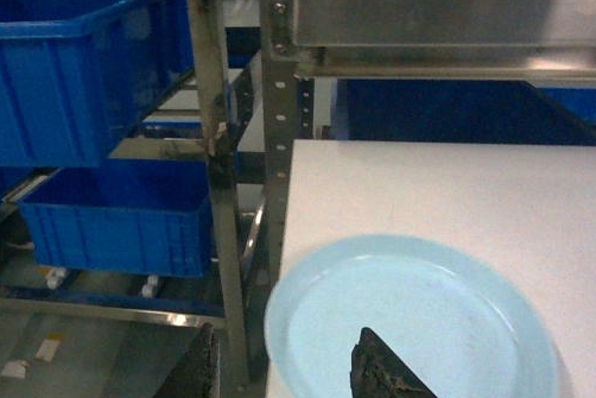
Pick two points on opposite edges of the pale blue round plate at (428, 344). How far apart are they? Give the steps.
True span ≈ 18.7 cm
Edge pixels: (264, 342), (553, 347)
Span in the image = √((553 − 264)² + (347 − 342)²) = 289 px
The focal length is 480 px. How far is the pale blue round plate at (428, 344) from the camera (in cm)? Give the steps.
Depth = focal length × true span / span in the image = 480 × 18.7 / 289 = 31.1 cm
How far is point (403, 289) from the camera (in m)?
0.370
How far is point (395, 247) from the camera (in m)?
0.391
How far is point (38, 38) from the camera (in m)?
0.515
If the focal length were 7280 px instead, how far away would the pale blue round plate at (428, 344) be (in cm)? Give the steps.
Depth = focal length × true span / span in the image = 7280 × 18.7 / 289 = 471.1 cm
